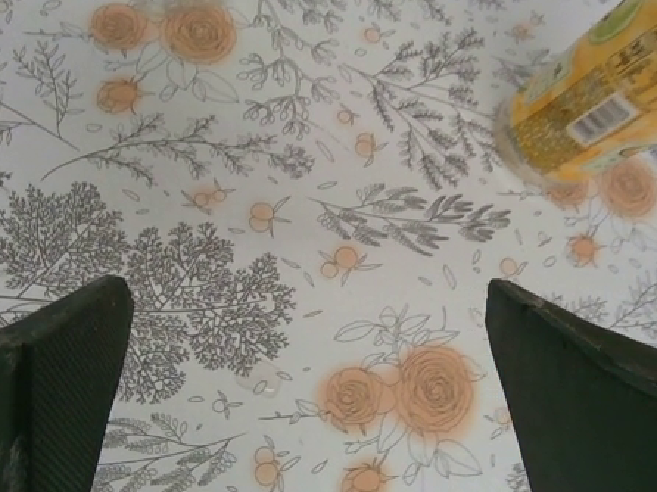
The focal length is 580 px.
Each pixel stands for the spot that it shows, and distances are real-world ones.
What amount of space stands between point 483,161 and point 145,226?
0.187m

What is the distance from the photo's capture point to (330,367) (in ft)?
0.919

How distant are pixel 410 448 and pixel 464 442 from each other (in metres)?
0.028

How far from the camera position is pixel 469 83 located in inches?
13.12

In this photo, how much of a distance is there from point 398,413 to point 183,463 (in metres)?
0.103

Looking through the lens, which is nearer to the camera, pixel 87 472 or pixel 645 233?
pixel 87 472

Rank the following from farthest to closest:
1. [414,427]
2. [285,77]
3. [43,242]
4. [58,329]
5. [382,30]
[382,30] → [285,77] → [414,427] → [43,242] → [58,329]

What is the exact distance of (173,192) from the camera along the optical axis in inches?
10.94

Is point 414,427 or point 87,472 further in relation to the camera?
point 414,427

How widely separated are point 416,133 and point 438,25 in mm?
72

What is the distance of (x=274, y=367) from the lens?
27.3 cm

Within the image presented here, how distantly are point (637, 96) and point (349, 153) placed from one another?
0.440 feet

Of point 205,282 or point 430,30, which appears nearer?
point 205,282

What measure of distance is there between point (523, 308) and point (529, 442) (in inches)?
1.05

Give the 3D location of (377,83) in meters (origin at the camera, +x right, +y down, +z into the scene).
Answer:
(0.027, -0.091, 0.319)

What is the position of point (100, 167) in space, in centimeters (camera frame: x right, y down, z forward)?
(-11.0, -3.8, 27.2)

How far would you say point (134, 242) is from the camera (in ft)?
0.882

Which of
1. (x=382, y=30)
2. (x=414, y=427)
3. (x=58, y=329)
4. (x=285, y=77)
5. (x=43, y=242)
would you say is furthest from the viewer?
(x=382, y=30)

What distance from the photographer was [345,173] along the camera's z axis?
30.3 centimetres

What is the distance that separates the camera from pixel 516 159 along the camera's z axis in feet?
1.041

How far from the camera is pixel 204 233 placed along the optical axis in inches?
10.94

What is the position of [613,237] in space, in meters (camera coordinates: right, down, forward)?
(0.162, -0.005, 0.335)

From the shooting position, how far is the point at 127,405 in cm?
25.4
